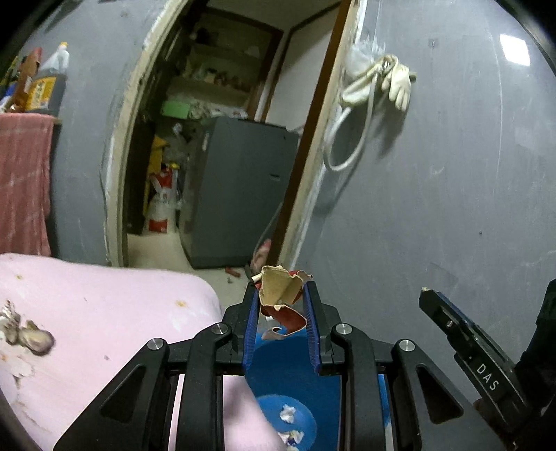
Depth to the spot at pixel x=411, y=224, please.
About 22.9 inches.

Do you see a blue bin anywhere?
Yes.

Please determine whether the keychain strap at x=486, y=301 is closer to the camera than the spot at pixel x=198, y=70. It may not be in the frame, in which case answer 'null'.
null

